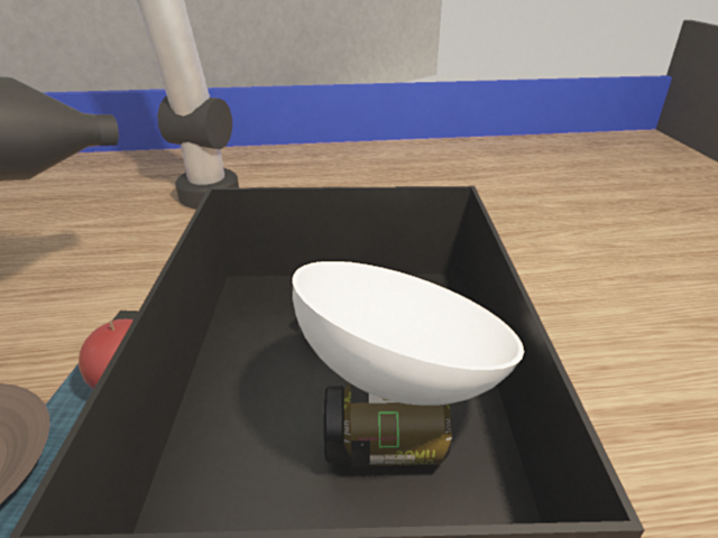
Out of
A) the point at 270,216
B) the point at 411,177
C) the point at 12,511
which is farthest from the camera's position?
the point at 411,177

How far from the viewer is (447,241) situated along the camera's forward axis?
0.608 metres

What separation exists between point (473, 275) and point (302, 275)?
0.247 metres

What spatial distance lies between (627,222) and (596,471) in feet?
1.889

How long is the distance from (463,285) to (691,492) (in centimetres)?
30.2

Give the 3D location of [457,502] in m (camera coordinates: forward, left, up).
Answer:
(0.377, -0.073, -0.174)

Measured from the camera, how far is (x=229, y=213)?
58.4 centimetres

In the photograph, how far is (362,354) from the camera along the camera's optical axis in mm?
302

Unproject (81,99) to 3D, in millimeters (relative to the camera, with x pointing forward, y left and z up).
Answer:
(952, 515, 316)

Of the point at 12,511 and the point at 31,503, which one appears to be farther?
the point at 12,511

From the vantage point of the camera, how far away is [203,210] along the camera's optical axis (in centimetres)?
53.6

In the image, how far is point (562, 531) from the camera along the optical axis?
23.9 cm

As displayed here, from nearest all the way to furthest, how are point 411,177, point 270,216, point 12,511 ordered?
point 12,511 < point 270,216 < point 411,177

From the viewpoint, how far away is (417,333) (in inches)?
17.43

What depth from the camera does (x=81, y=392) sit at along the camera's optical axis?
477mm

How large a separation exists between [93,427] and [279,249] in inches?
13.04

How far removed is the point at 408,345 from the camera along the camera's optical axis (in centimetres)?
43.5

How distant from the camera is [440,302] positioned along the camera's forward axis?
1.478ft

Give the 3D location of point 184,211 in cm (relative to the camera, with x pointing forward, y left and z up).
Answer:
(79.0, 26.9, 9.0)

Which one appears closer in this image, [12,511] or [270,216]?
[12,511]

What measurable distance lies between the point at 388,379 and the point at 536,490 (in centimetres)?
16.4

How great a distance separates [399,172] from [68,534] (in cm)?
75.0
